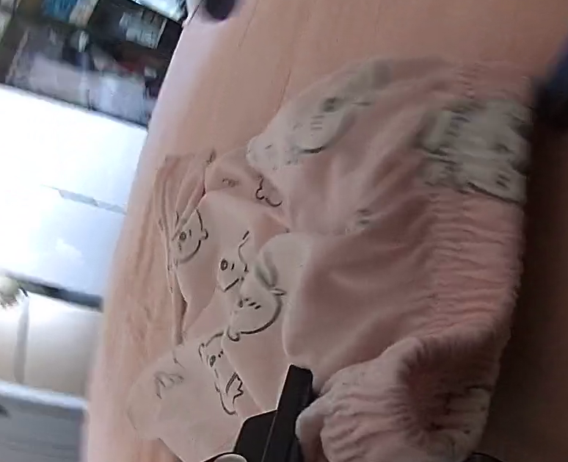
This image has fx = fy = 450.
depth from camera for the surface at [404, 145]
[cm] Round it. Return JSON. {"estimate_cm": 10}
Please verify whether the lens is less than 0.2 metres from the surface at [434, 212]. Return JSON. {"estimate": true}
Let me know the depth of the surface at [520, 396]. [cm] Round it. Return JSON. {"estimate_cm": 9}
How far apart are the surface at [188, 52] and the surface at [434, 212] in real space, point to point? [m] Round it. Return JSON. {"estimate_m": 0.93}
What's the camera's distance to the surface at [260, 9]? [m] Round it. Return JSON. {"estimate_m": 0.45}
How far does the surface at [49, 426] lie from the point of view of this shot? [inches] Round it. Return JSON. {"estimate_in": 84}
